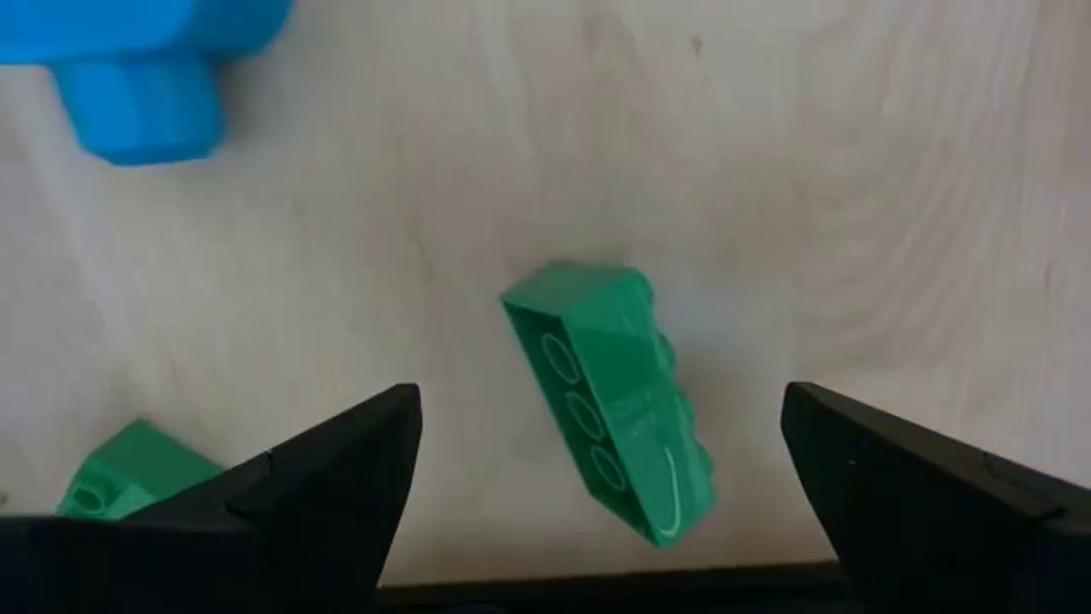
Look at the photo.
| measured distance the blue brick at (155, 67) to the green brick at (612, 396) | 0.110 meters |
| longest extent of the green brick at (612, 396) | 0.070 meters |
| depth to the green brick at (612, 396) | 0.118 meters |
